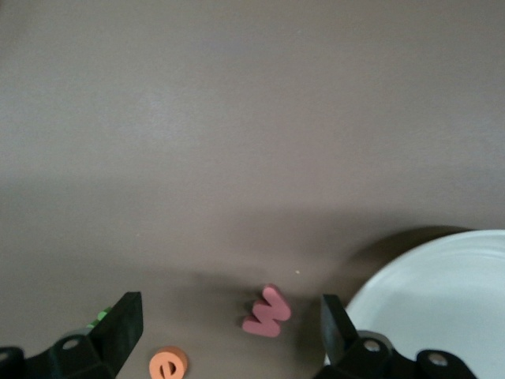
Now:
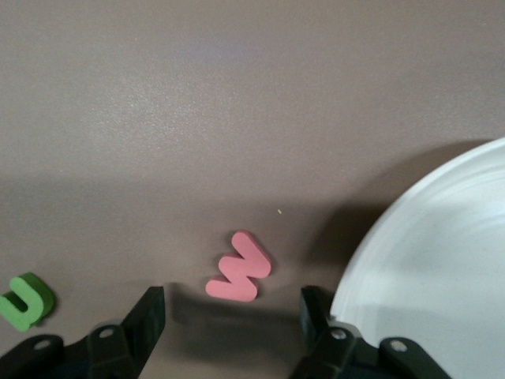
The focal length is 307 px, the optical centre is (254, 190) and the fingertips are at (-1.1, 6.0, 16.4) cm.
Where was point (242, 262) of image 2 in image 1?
[270, 309]
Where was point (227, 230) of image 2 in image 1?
[258, 283]
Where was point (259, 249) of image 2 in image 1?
[282, 299]
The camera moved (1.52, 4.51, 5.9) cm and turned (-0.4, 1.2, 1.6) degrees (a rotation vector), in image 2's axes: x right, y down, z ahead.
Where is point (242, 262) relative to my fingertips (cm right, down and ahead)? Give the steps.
Same point in image 1: (270, 309)
Lens distortion: small
Without the rotation = (270, 309) rotated by (0.4, -1.2, -1.6) degrees = (267, 306)
Disparity in y = 306 - 262 = 44 px
Pixels from centre = 306 - 190 = 116 px
Depth = (focal length * move down - pixels from centre * move ahead) / disparity = (307 * 4.51 - 116 * 5.9) / 44 = (1384.57 - 684.4) / 44 = 700.17 / 44 = 15.9 cm
Right of the camera = (x - centre x) * depth / focal length = (242 - 254) * 15.9 / 307 = -0.6 cm
Down from the camera = (y - centre y) * depth / focal length = (262 - 190) * 15.9 / 307 = 3.7 cm
Offset = (right, down, depth) - fingertips = (-0.6, 3.7, 15.9) - (-1.1, 6.0, 16.4) = (0.5, -2.3, -0.5) cm
Between the fingers? no
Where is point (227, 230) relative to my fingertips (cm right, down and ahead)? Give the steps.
Same point in image 1: (258, 283)
Lens distortion: small
Without the rotation = (258, 283) rotated by (0.4, -1.2, -1.6) degrees = (254, 281)
Disparity in y = 281 - 230 = 51 px
Pixels from centre = 281 - 190 = 91 px
Depth = (focal length * move down - pixels from centre * move ahead) / disparity = (307 * 4.51 - 91 * 5.9) / 51 = (1384.57 - 536.9) / 51 = 847.67 / 51 = 16.6 cm
Right of the camera = (x - centre x) * depth / focal length = (227 - 254) * 16.6 / 307 = -1.5 cm
Down from the camera = (y - centre y) * depth / focal length = (230 - 190) * 16.6 / 307 = 2.2 cm
Offset = (right, down, depth) - fingertips = (-1.5, 2.2, 16.6) - (-1.1, 6.0, 16.4) = (-0.4, -3.8, 0.2) cm
Between the fingers? no
